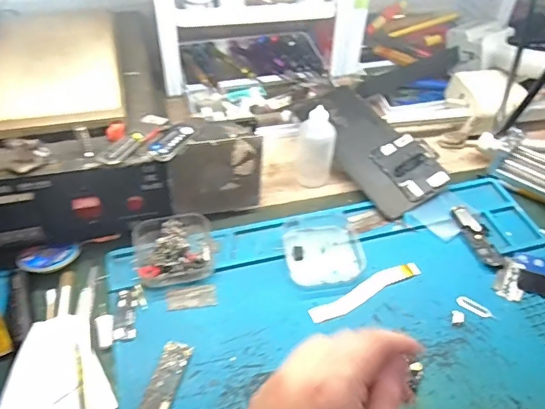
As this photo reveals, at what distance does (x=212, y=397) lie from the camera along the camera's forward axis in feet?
1.10

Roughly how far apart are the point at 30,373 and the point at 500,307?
35.0 centimetres

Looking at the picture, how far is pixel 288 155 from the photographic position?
0.51 m

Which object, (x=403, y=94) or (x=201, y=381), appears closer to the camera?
(x=201, y=381)

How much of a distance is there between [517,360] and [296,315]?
0.537ft

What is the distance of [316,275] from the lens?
1.344 ft

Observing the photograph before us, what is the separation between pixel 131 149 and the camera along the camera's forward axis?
0.38 metres

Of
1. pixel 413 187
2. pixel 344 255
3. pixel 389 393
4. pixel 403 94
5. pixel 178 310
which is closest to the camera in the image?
pixel 389 393

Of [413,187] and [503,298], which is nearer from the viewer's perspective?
[503,298]

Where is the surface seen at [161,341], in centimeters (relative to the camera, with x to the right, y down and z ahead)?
(-8.1, 10.0, 36.2)

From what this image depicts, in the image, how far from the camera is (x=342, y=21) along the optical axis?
569 mm

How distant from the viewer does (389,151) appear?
490 mm

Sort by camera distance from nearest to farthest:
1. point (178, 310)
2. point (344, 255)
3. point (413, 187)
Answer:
point (178, 310)
point (344, 255)
point (413, 187)

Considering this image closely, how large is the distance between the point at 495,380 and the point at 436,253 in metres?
0.11

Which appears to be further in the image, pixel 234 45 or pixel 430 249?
pixel 234 45

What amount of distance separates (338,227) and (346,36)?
0.26 metres

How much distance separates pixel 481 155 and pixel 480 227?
111mm

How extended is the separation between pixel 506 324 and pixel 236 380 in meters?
0.21

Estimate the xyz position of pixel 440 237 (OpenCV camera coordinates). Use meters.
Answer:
(0.149, 0.029, 0.442)

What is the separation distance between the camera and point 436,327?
383 millimetres

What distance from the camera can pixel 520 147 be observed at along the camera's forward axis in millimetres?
506

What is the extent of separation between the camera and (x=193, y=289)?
39.3cm

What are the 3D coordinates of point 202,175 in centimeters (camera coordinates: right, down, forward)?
(-6.1, -2.5, 43.0)
